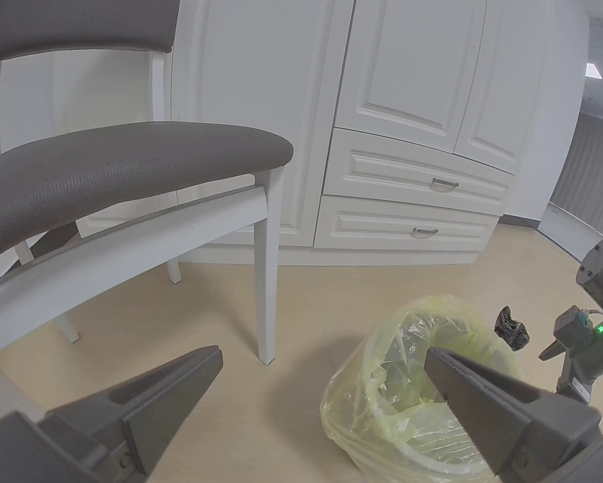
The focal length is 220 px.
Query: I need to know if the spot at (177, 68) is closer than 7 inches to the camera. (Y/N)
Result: N.
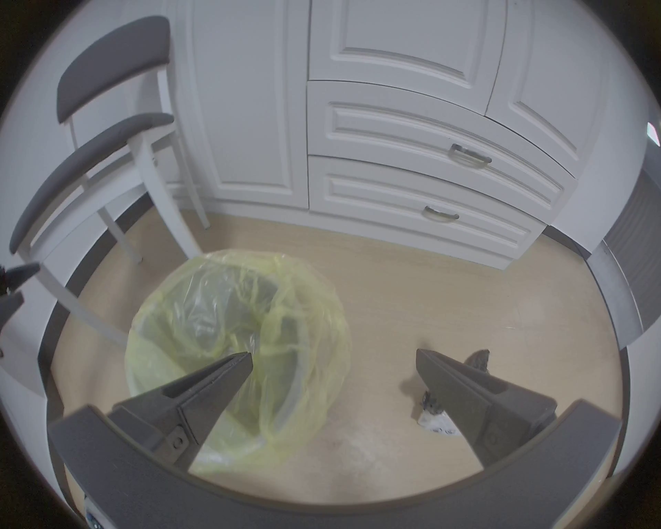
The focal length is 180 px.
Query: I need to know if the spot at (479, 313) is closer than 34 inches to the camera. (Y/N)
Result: Y.
